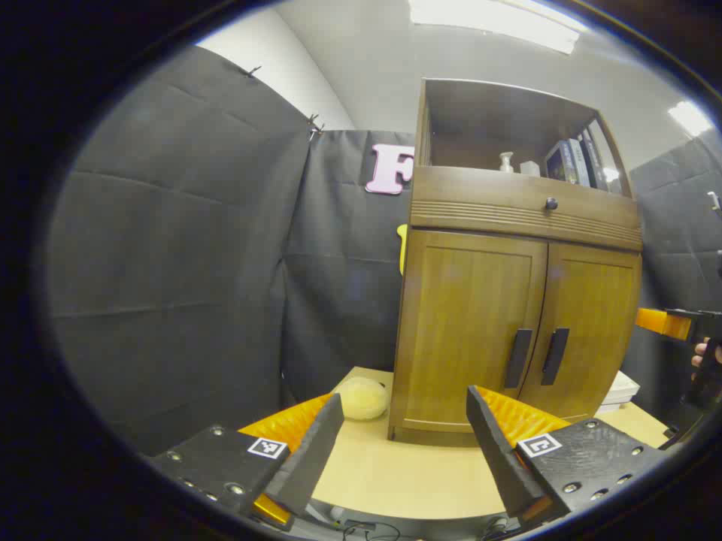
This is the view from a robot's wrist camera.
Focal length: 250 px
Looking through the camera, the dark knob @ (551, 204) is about 0.281m away.
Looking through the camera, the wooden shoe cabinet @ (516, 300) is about 0.324m away.
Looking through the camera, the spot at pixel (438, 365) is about 0.373m away.
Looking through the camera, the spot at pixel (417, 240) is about 0.387m away.
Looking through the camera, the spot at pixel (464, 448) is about 0.408m away.
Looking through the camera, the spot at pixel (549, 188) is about 0.292m away.
